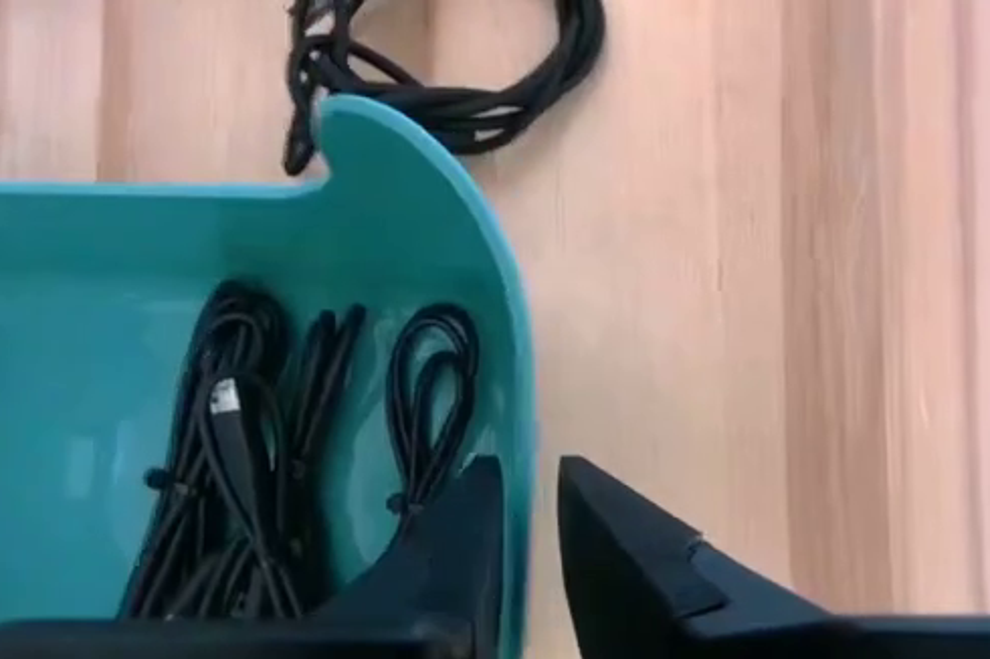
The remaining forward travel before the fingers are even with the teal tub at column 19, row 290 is 143 mm.
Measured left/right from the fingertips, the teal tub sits 183 mm to the left.
